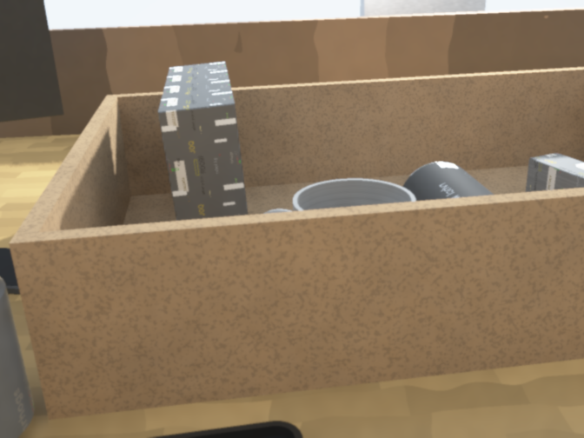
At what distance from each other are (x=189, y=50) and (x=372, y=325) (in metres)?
0.709

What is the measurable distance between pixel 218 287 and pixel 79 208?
15.6 cm

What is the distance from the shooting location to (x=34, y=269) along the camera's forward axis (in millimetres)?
356

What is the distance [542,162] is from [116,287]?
1.607 feet

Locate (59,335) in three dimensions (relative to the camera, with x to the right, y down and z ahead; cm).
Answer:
(-13.6, 6.8, 37.4)

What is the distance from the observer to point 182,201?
51.9cm

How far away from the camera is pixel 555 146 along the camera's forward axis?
798 millimetres

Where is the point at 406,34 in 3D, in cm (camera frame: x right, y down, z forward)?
(18.0, -29.0, 100.2)

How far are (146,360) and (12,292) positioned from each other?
216 mm

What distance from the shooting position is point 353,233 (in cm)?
37.4

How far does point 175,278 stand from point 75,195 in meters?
0.136

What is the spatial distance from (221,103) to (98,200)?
0.142m

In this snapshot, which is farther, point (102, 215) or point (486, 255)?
point (102, 215)

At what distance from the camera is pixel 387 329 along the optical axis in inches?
15.86

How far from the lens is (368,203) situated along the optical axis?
48.8 centimetres

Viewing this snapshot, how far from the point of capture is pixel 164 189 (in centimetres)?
75.2

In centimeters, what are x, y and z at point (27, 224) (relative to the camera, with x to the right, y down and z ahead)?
(-15.4, 0.3, 37.2)

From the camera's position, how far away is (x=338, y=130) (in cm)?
75.3

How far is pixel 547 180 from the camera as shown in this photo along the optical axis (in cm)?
67.2
